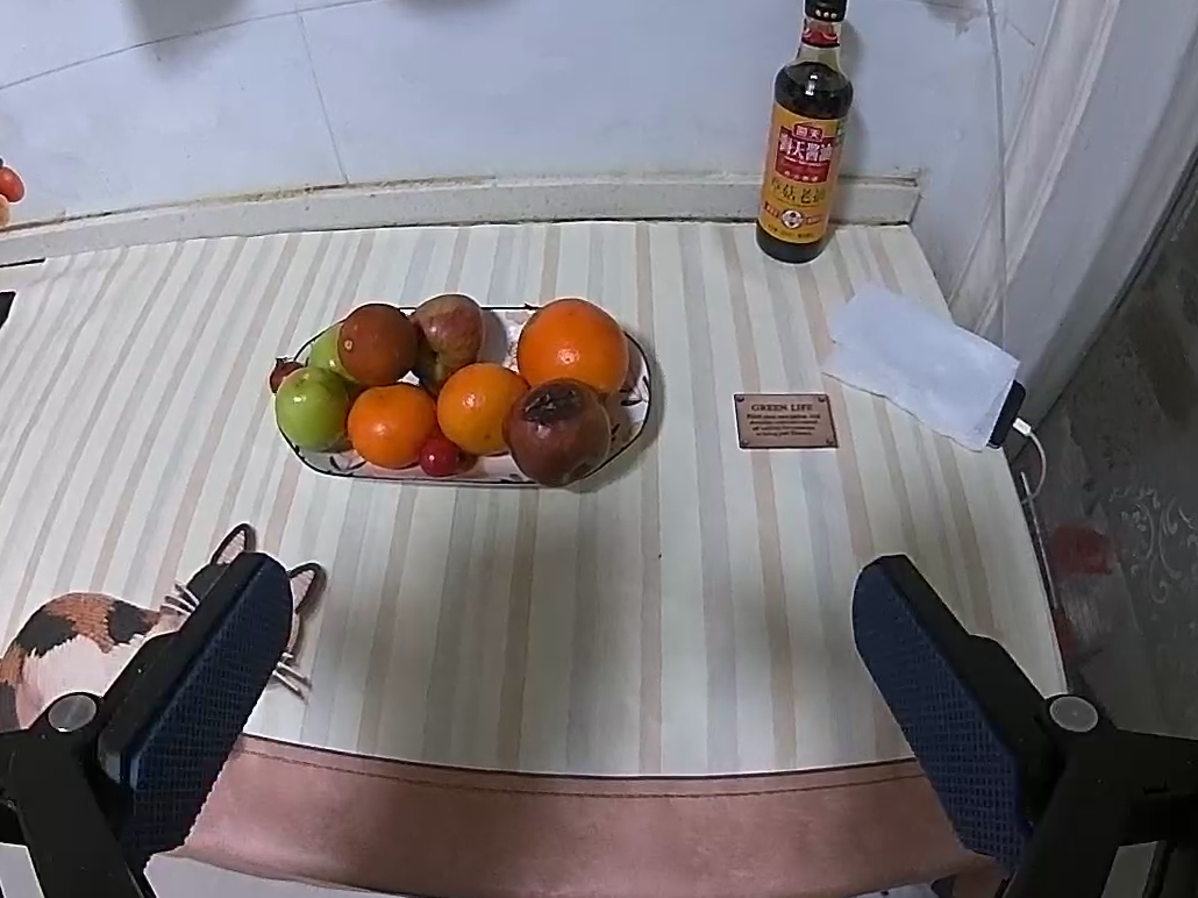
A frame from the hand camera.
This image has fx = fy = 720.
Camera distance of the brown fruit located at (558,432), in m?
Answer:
About 0.419 metres.
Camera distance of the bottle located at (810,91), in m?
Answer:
About 0.502 metres.
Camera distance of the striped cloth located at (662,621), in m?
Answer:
About 0.423 metres.
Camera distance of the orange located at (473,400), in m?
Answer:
About 0.461 metres.
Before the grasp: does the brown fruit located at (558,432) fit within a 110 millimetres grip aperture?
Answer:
Yep.
